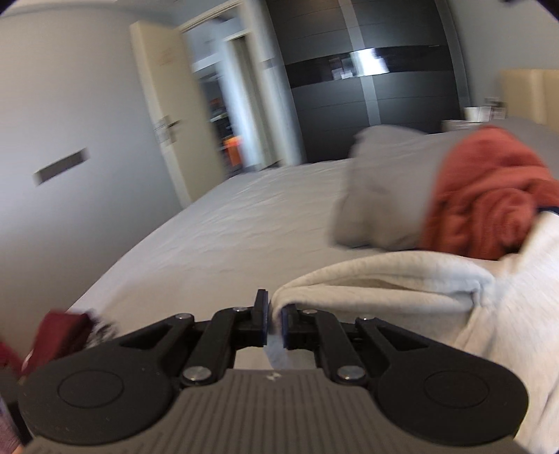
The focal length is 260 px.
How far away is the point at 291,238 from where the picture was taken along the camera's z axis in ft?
2.743

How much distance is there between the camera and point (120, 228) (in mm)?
1766

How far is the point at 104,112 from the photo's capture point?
1.514 meters

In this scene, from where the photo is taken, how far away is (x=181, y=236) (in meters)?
1.068

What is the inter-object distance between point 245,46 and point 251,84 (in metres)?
0.685

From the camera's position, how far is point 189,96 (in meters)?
2.294

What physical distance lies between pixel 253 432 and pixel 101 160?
83.17 inches

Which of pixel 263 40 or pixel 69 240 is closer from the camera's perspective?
pixel 69 240

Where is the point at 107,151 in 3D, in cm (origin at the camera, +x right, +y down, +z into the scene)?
(-130.5, -67.6, 160.0)

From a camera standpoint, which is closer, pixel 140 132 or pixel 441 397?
pixel 441 397

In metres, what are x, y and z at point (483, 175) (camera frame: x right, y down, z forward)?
(0.438, -0.133, 0.405)

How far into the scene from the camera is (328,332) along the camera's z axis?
81 mm

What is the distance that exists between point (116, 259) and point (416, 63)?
3.023m

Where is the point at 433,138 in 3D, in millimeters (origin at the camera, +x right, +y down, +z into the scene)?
(634, -406, 852)

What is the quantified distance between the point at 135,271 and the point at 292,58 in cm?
229.7

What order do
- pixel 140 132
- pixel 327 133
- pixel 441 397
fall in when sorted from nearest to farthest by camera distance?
pixel 441 397 → pixel 140 132 → pixel 327 133

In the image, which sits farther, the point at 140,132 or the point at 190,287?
the point at 140,132

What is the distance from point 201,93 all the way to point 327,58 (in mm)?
1416

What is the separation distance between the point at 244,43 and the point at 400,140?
3.504 meters

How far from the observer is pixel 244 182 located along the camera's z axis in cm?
157.1

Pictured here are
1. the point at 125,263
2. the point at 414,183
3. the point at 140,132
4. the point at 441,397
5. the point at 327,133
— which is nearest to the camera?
the point at 441,397

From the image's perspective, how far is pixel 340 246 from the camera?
0.726 meters

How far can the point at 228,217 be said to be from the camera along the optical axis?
3.686 ft
